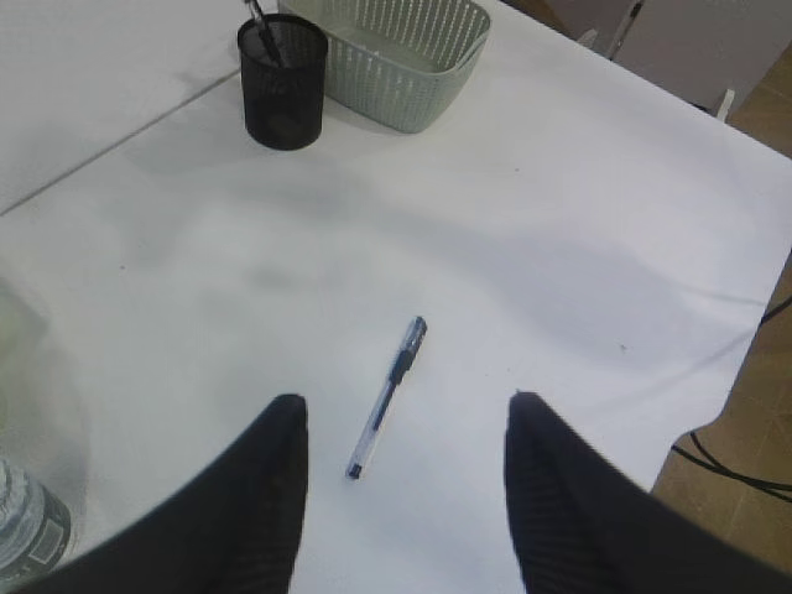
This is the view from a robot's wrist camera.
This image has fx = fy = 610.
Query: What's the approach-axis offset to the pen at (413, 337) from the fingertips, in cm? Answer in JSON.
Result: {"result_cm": 37.1}
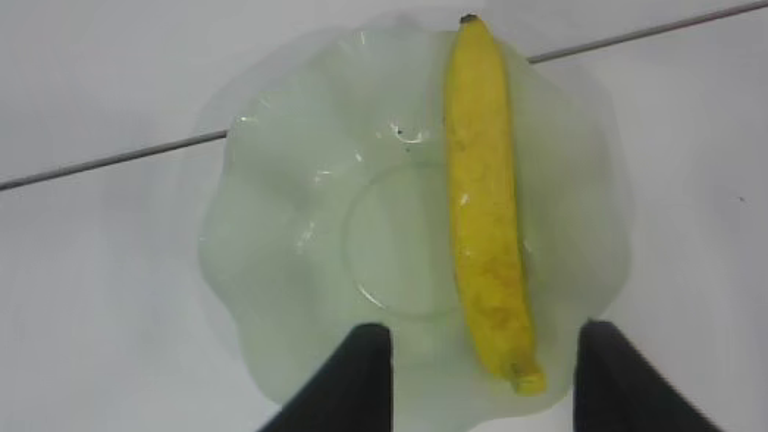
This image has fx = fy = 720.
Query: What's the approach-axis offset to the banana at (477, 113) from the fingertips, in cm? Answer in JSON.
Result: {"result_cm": 27.1}
